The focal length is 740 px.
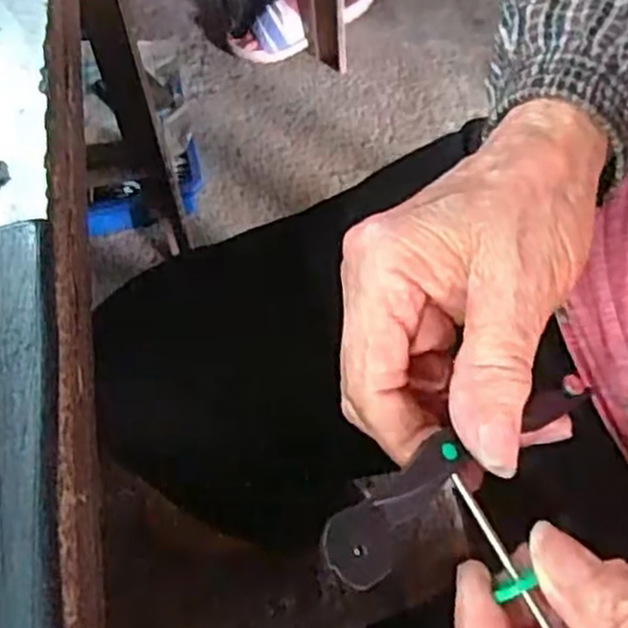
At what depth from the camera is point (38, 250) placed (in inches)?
7.74

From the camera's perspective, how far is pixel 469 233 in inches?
8.98

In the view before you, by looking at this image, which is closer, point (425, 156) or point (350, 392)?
point (350, 392)

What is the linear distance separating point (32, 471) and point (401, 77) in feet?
3.613

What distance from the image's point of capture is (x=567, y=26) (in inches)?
10.78

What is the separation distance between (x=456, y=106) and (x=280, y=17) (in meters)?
0.319

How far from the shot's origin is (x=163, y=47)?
44.44 inches

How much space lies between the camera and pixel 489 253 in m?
0.226

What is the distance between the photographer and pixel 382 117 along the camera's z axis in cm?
112.7

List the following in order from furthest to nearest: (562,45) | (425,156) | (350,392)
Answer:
(425,156)
(562,45)
(350,392)

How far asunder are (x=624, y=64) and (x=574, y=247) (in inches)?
3.18

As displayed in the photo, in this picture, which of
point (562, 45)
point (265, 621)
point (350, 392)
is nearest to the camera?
point (350, 392)

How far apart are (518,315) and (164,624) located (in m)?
0.679

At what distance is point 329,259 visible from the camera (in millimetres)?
443

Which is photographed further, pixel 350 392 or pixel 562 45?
pixel 562 45

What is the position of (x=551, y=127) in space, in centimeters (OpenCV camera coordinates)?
(7.8, -6.2, 24.9)

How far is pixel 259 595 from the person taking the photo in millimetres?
797

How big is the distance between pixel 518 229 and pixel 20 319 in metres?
0.144

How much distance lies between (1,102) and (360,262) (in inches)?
5.33

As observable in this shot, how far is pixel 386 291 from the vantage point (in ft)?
0.746

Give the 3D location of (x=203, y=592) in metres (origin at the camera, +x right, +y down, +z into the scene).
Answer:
(-0.116, 0.279, 0.797)

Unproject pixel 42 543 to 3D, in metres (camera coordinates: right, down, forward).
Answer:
(-0.058, 0.048, 0.160)
